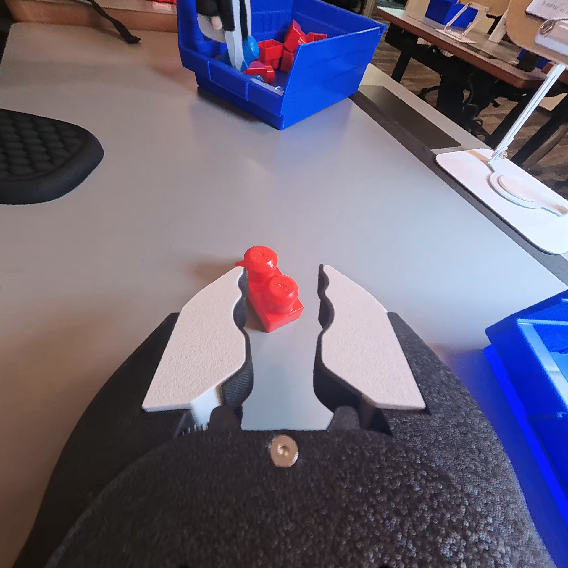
### The surface at (282, 359) closer than the surface at (470, 409)? Reply YES or NO.
NO

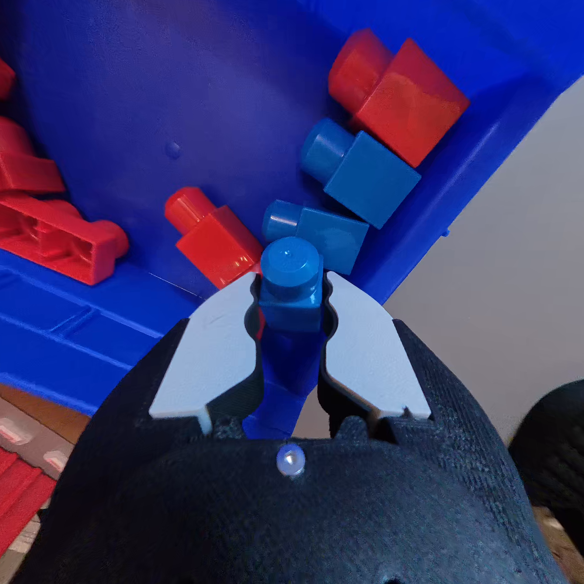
### The surface at (145, 399) closer than the surface at (1, 420)? Reply YES or NO.
YES

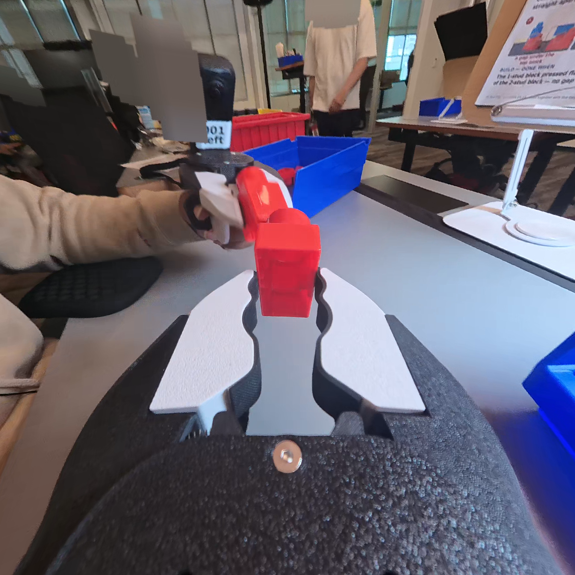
### The surface at (399, 263) closer than the surface at (455, 286)? Reply YES or NO.
NO

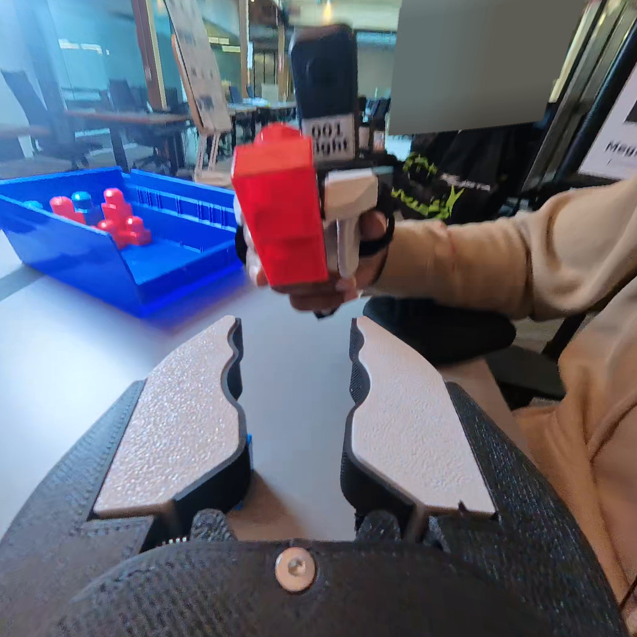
### The surface at (408, 595) closer than the surface at (337, 75)? Reply YES or NO.
YES

